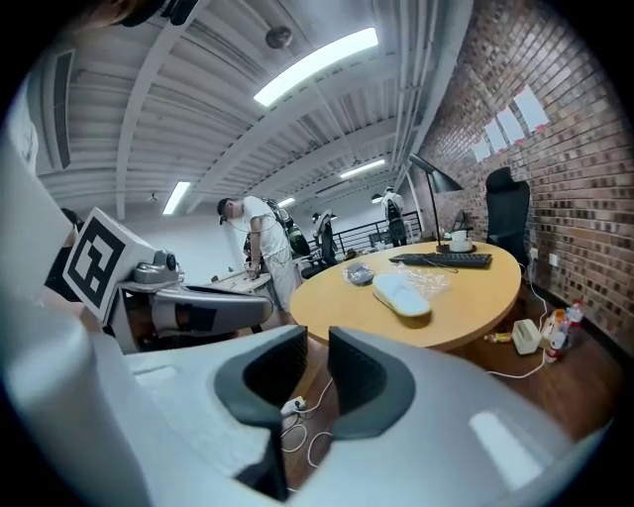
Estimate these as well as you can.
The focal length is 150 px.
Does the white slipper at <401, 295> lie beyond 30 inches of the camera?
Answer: Nope
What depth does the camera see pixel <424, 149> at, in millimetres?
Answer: 2538 millimetres
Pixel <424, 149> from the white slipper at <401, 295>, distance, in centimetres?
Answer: 392.9 centimetres
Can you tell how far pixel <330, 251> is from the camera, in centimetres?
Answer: 225.3 centimetres
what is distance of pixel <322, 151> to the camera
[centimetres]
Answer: 306.6 centimetres
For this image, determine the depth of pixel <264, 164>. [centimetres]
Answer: 314.9 centimetres
